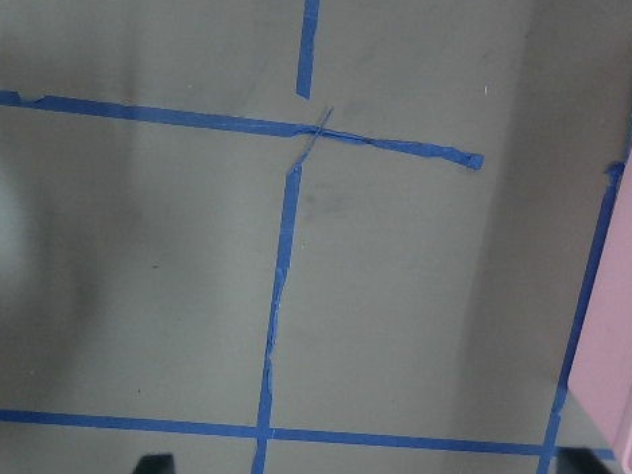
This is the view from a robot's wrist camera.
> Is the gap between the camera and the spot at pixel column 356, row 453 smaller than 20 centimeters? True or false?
False
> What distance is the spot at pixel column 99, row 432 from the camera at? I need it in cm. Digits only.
47.9
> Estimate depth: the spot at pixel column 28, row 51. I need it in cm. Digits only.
41.1
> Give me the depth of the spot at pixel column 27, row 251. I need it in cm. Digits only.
44.1
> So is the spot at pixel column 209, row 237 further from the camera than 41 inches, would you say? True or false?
False
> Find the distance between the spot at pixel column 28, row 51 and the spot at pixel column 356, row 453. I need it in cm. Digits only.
37.9
